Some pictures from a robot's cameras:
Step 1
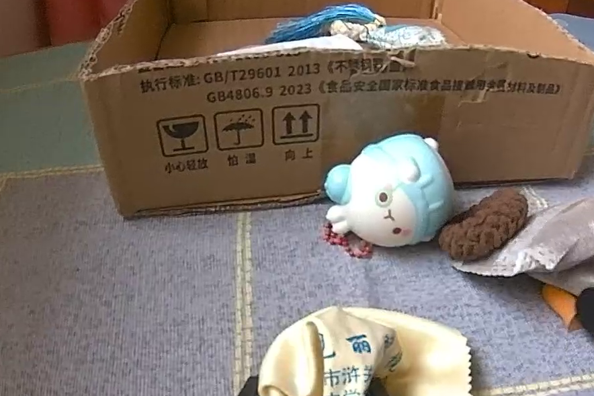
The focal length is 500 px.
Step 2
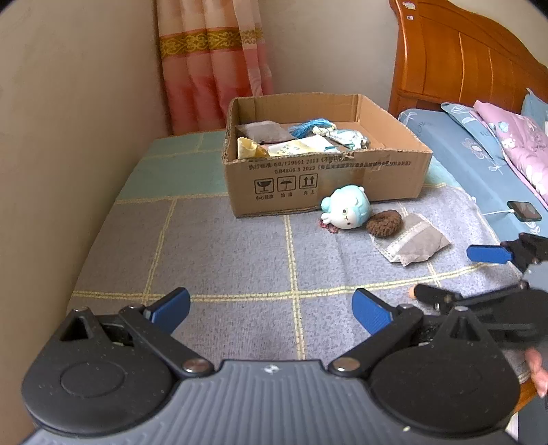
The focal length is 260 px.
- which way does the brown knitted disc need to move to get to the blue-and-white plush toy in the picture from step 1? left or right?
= left
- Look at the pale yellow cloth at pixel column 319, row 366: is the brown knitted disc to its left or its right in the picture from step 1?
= right
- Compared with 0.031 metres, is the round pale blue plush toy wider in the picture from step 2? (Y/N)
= Y
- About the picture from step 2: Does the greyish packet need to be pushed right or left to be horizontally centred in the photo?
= left
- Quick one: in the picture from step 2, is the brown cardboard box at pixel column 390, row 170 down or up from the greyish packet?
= up
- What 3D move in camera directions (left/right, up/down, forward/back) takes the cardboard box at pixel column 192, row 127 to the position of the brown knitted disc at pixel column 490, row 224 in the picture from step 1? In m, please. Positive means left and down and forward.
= -0.119, +0.041, -0.011
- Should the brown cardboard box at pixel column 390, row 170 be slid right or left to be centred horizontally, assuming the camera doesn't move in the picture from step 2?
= left
